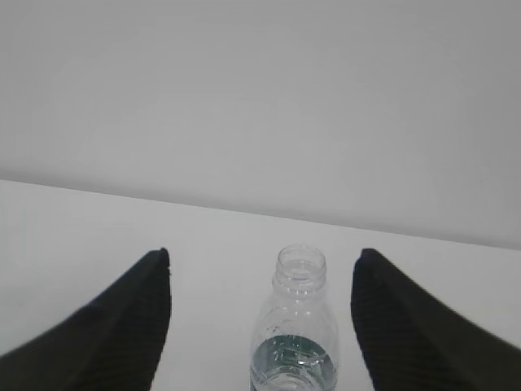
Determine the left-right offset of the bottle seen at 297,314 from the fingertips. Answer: right: 0.024 metres
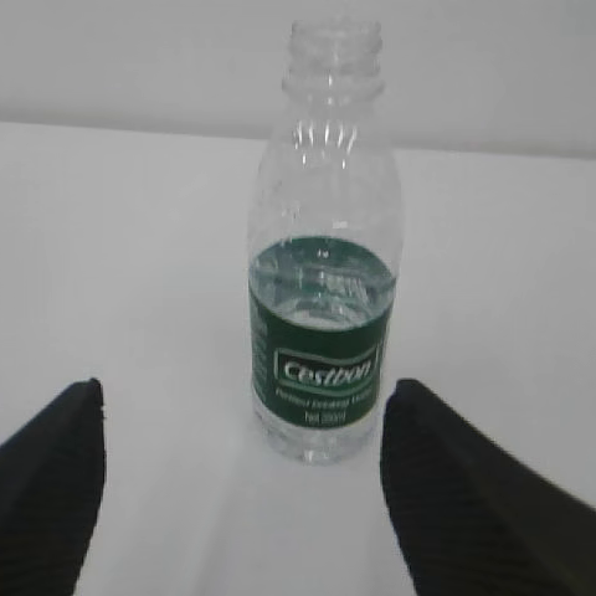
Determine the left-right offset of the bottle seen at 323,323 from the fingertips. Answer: right: 0.032 metres
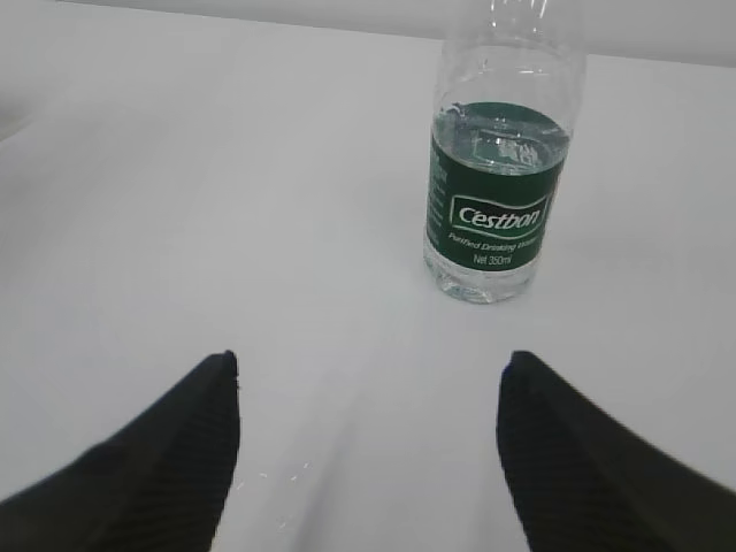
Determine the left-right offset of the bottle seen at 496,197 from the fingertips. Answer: right: 0.056 metres
